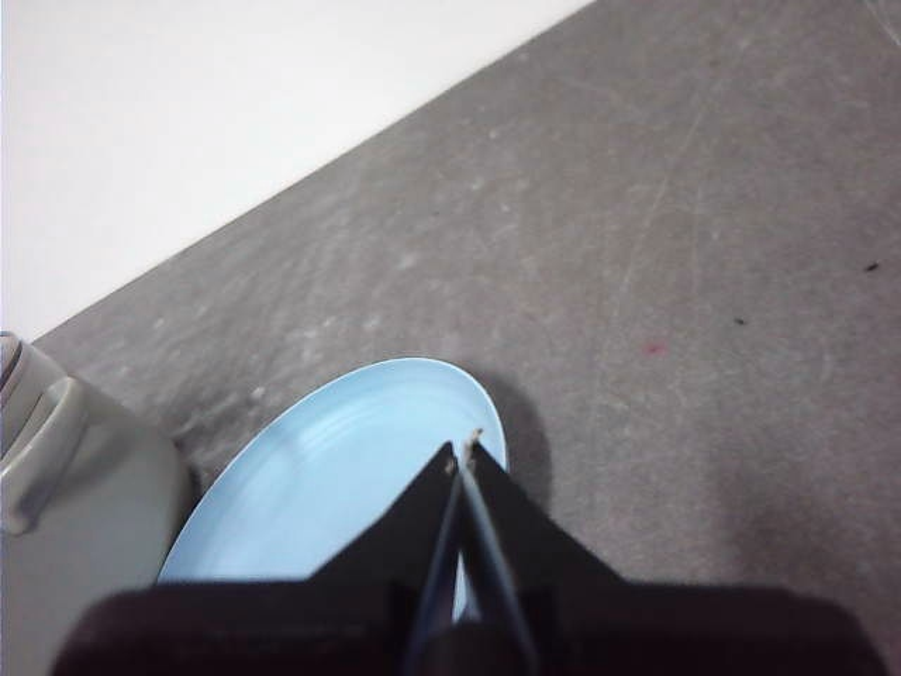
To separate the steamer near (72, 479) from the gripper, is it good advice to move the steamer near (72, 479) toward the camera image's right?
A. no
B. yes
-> A
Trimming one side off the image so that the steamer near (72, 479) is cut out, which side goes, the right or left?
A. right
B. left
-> B
